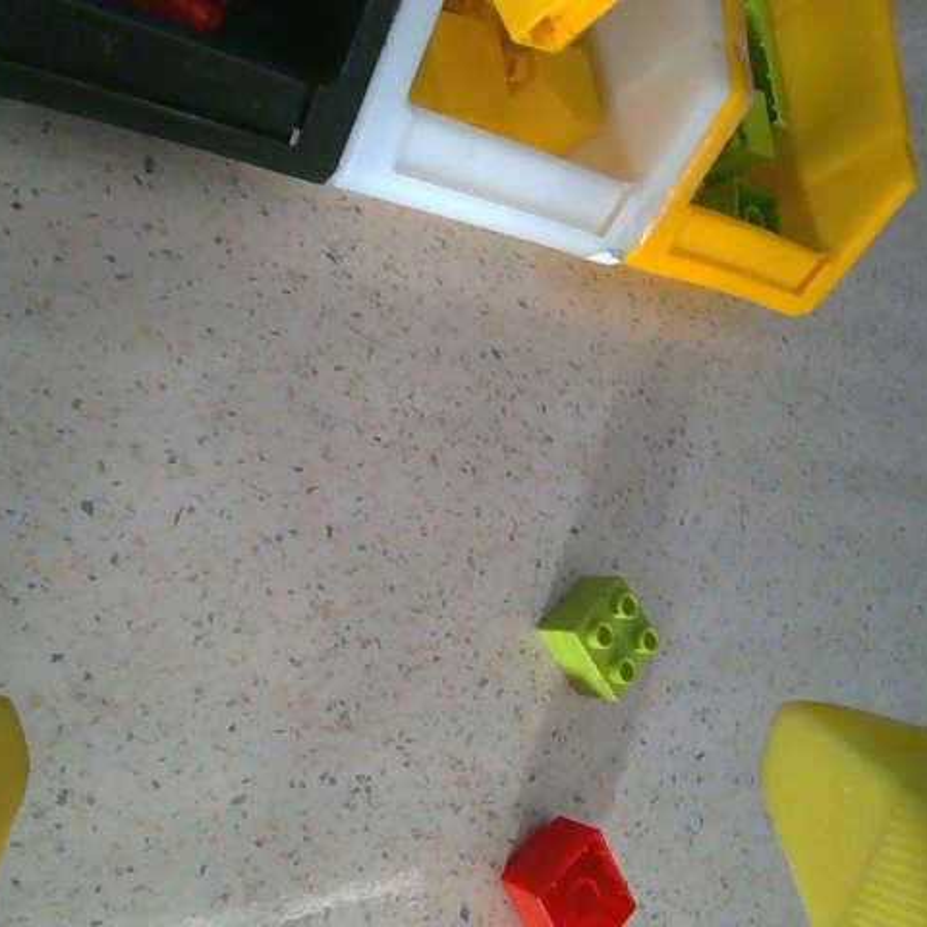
Prompt: For alignment with the red lego @ 562,879, what lateral step should the arm take in inches? No need to be exact.
Response: right 2 in

Prompt: For alignment with the yellow-orange bin @ 841,174, what lateral step should the arm take in inches? No need to be exact.
Response: right 8 in

Prompt: For alignment with the white plastic bin @ 588,203, what lateral step should the arm take in inches? No need to be exact.
Response: right 3 in

Prompt: vertical offset, wrist-cam image, gripper line to the red lego @ 562,879
(in inches) No need to be exact.
Response: down 6 in

Prompt: How far does the arm still need to advance before the fingertips are even with the yellow-orange bin @ 841,174 in inches? No need to be exact.
Response: 11 in

Prompt: Measured only along the gripper's pointing direction, how far away from the fingertips is the white plastic bin @ 588,203 in inches? No need to be exact.
Response: 8 in

Prompt: What is the depth value of the red lego @ 562,879 in inches? No need to be exact.
Response: 9 in

